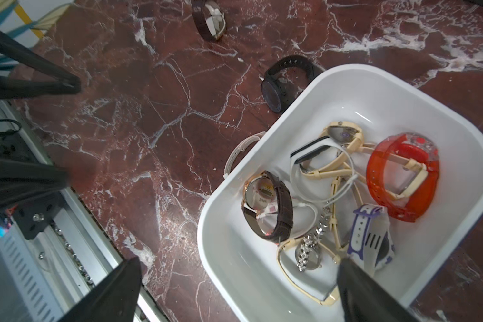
If the gripper moves 200 mm in the direction it points, is it still short of the brown-strapped watch seen at (x=268, y=210), or not?
=> nope
Should the TCP slide left or right to align with the brown-strapped watch seen at (x=268, y=210)?
=> right
